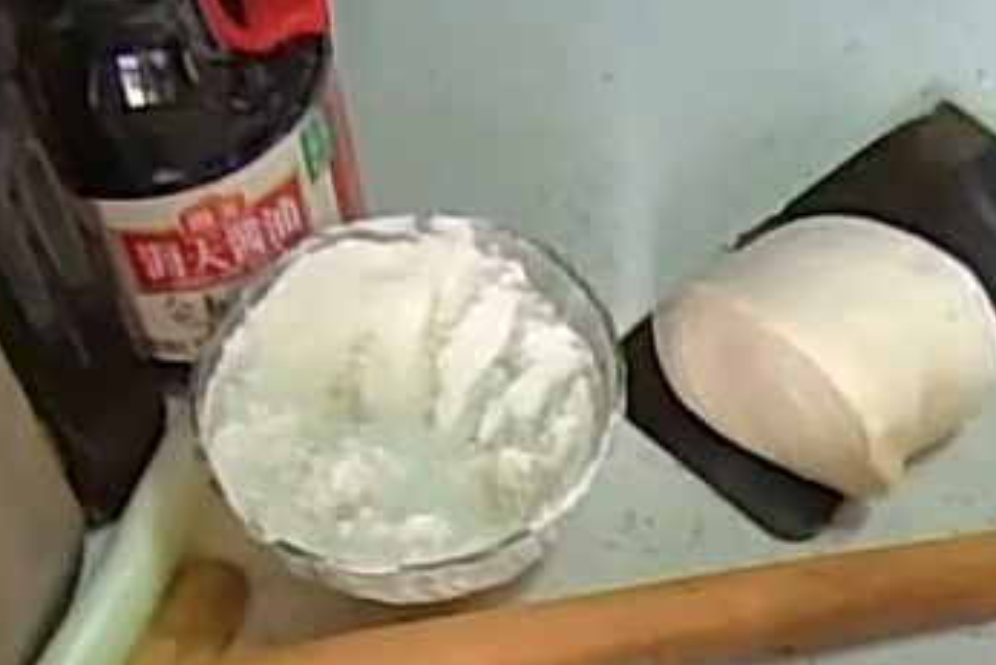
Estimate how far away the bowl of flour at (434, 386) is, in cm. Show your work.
Endpoints: (193, 403), (624, 403)
True span ≈ 12.4 cm
Apparent span = 624 − 193 = 431 px
Focal length ≈ 1710 px
Distance from the camera = focal length × true span / apparent span = 1710 × 12.4 / 431 = 49.2 cm
